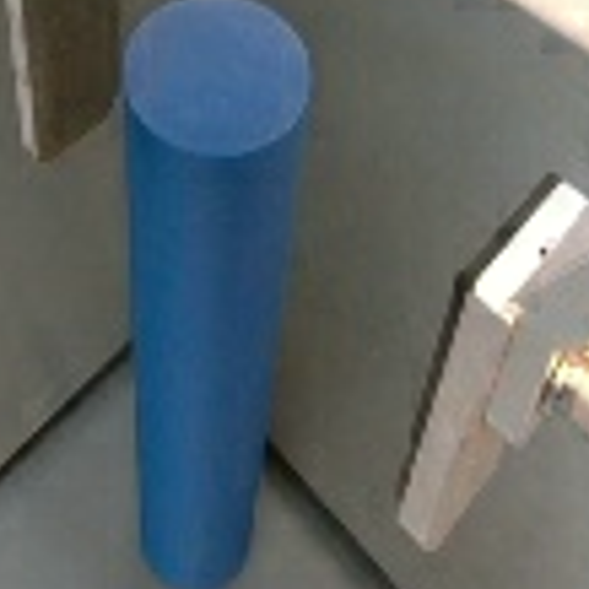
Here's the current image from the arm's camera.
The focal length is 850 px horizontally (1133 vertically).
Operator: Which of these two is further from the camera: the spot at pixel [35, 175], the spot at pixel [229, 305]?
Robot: The spot at pixel [35, 175]
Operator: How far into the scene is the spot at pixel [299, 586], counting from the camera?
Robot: Approx. 29.2 centimetres
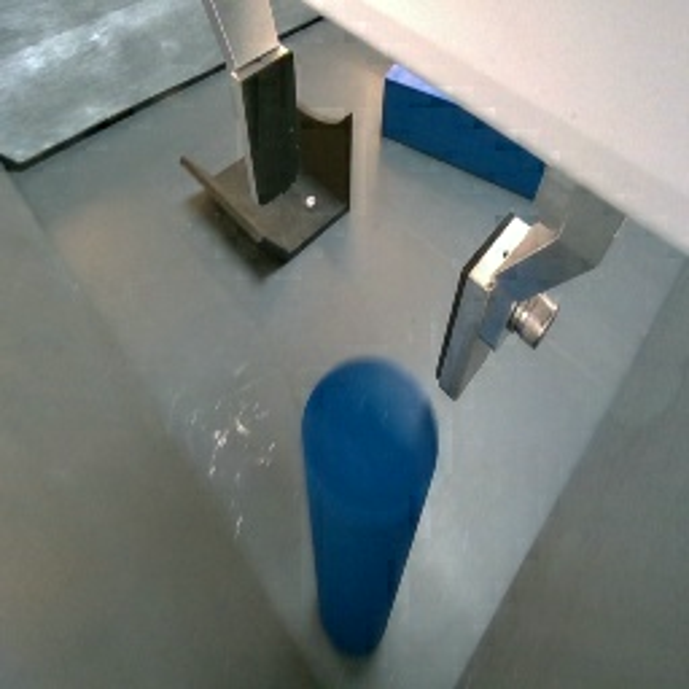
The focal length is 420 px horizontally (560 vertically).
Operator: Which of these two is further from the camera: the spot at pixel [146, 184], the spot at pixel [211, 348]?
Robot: The spot at pixel [146, 184]
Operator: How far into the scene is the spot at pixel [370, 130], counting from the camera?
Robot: Approx. 47.4 centimetres
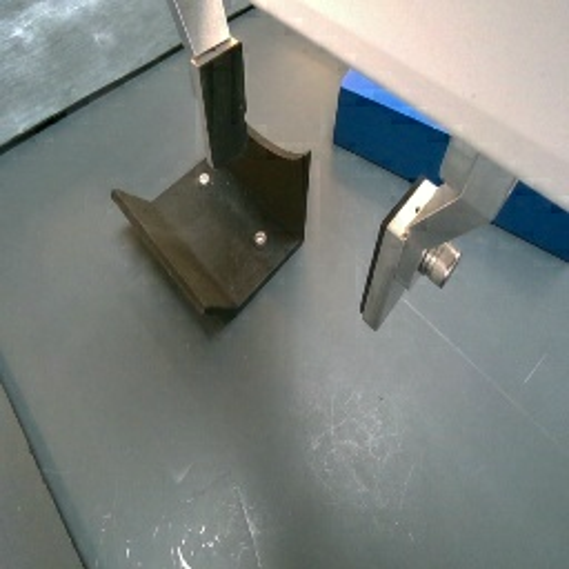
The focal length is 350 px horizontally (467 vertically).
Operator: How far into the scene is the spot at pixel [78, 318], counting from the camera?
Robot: Approx. 27.0 centimetres
